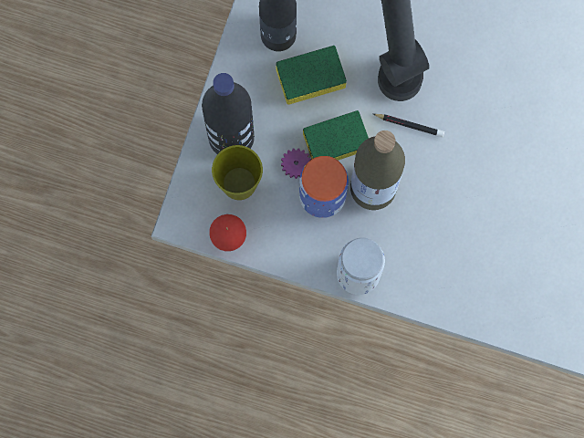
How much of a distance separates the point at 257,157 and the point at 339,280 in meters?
0.236

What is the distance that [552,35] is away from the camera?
2.469m

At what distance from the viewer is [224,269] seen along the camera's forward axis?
332.5 cm

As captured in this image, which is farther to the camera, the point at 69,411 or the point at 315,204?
the point at 69,411

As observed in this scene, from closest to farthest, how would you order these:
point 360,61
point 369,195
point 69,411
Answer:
point 369,195
point 360,61
point 69,411

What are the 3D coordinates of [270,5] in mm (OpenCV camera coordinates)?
(-33, -332, 2295)

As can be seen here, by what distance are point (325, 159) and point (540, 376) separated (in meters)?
1.190

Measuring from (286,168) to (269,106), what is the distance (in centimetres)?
11.2

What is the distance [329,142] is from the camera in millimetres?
2396

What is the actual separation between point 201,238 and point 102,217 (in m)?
0.995

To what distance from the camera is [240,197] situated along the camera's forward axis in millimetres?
2364

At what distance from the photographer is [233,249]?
2.360 meters

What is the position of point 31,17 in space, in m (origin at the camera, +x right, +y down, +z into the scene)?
(-0.610, -0.471, 3.447)

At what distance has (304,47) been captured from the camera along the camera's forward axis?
2.463 meters

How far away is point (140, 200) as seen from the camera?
335.8 centimetres

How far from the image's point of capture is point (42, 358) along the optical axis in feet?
10.772

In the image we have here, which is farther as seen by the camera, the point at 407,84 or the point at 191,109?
the point at 191,109
